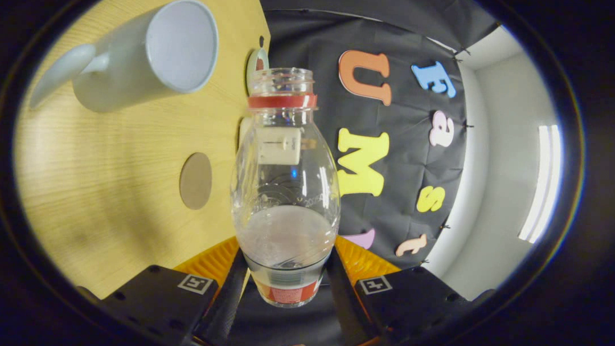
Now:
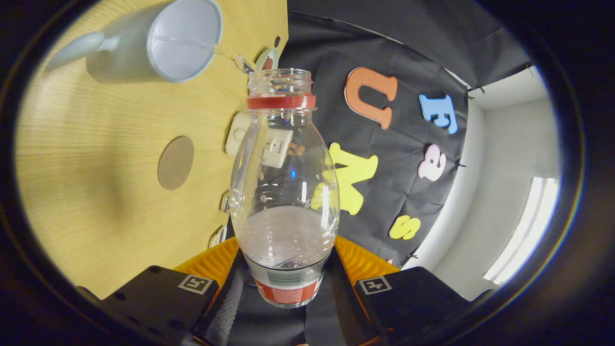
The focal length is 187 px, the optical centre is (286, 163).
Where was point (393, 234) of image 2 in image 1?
[420, 208]
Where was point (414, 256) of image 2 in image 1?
[446, 226]
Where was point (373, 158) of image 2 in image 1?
[383, 135]
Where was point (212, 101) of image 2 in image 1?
[215, 111]
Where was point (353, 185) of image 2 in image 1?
[370, 166]
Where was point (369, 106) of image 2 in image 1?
[367, 86]
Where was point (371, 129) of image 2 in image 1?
[374, 108]
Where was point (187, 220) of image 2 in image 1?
[221, 234]
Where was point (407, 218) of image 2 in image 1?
[430, 188]
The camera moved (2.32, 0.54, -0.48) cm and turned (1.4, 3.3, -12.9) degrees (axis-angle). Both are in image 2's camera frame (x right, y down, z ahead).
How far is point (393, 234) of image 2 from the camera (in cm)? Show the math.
In image 1: (420, 208)
Lens distortion: too large to triangulate
Estimated depth ≈ 97.1 cm
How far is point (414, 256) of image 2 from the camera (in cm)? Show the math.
In image 1: (446, 226)
Lens distortion: too large to triangulate
Estimated depth ≈ 108.6 cm
